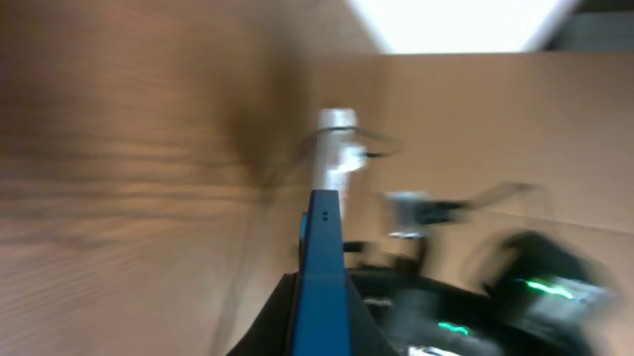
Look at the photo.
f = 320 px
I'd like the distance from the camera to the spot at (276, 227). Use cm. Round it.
44 centimeters

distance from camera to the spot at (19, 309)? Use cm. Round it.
18 centimeters

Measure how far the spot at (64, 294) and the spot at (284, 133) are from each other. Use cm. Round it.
29 centimeters

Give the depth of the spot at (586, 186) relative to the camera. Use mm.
754 millimeters

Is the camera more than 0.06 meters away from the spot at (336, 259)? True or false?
true

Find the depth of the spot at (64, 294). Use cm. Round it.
20 centimeters

